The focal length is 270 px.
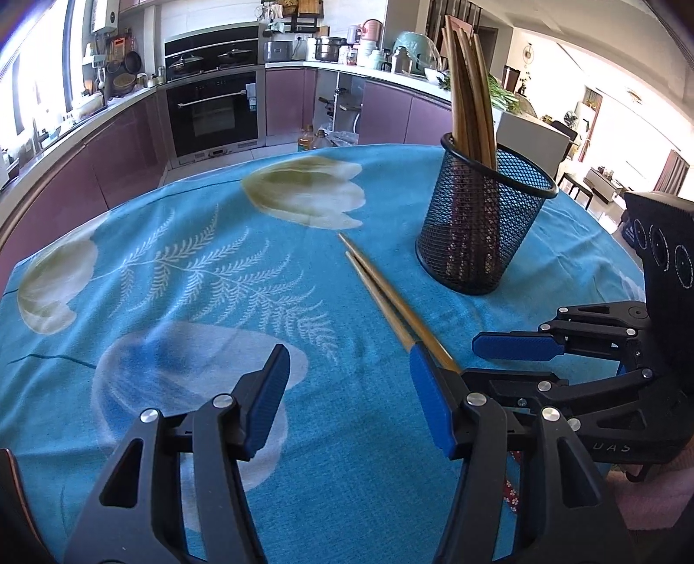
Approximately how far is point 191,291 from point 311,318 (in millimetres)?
87

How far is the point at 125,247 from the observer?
6.93 inches

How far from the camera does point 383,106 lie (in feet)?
3.425

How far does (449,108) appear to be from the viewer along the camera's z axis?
28.04 inches

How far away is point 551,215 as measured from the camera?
301 mm

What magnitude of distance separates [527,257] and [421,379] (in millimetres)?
209

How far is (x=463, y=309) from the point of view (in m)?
0.177

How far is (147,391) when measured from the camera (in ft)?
0.367

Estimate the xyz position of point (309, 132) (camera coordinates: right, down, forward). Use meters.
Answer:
(-0.290, -1.083, 1.732)

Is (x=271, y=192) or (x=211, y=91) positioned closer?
(x=271, y=192)

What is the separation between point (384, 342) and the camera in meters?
0.155

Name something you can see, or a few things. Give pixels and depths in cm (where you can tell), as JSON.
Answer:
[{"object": "oven", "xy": [214, 113], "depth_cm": 165.5}, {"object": "black mesh cup", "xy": [481, 226]}, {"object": "blue flowered cloth", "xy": [208, 304], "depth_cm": 15.9}]

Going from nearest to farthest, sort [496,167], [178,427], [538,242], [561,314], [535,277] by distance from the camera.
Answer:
1. [178,427]
2. [561,314]
3. [496,167]
4. [535,277]
5. [538,242]

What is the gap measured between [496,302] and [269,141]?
2.420m

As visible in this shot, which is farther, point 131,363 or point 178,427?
point 131,363

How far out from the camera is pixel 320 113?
5.706 ft

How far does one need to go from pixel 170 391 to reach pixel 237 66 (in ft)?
7.728

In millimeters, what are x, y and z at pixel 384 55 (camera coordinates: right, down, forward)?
(191, -1212, 1056)
